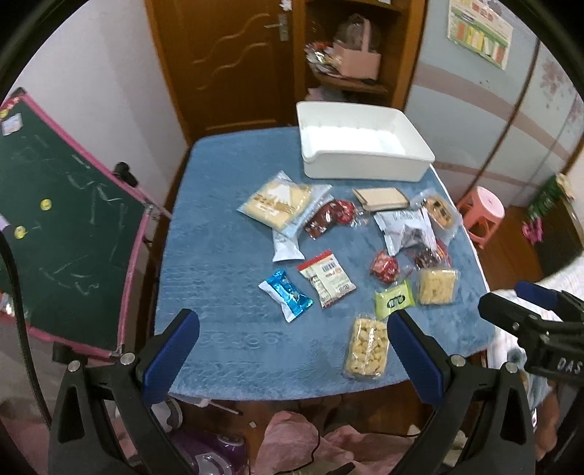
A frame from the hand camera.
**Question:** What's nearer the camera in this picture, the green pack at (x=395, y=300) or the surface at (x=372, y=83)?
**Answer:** The green pack at (x=395, y=300), it seems.

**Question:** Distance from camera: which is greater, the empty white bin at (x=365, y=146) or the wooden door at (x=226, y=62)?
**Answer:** The wooden door, it's more distant.

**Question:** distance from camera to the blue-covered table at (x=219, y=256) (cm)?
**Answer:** It's 40.3 centimeters away.

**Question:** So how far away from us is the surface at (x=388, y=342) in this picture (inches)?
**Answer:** I'd say 11.7 inches.

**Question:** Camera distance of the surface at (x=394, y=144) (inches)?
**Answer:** It's 22.3 inches away.

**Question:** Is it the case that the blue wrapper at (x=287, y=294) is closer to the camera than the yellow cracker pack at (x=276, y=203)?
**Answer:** yes

